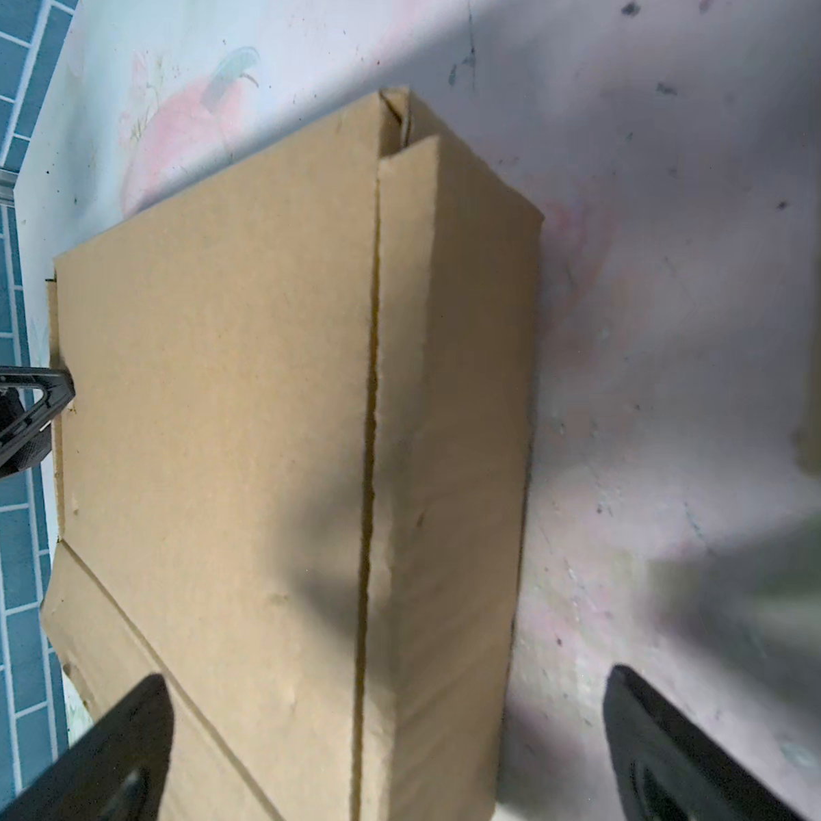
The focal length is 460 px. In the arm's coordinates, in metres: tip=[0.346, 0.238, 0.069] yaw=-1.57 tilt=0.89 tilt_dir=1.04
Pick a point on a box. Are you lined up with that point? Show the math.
Box: pixel (295, 323)
Where the gripper would land if lowered vertically: (380, 693)
Gap right in the picture ≈ -0.026 m
Gap up in the picture ≈ 0.072 m
Picture right, in the arm's axes = (cos(yaw), sin(yaw)) = (cos(-1.57), sin(-1.57)) = (0.001, -1.000)
Picture up, in the arm's axes = (-sin(yaw), cos(yaw)) = (1.000, 0.001)
Move = gap right · picture right + gap up · picture up = -0.026 · (0.001, -1.000) + 0.072 · (1.000, 0.001) = (0.072, 0.026) m
Goal = tip + move = (0.346, 0.238) + (0.072, 0.026) = (0.418, 0.264) m
Length of the move = √(0.072² + 0.026²) = 0.077 m
Lined up (within 0.02 m)? 0.077 ≥ 0.02, so no
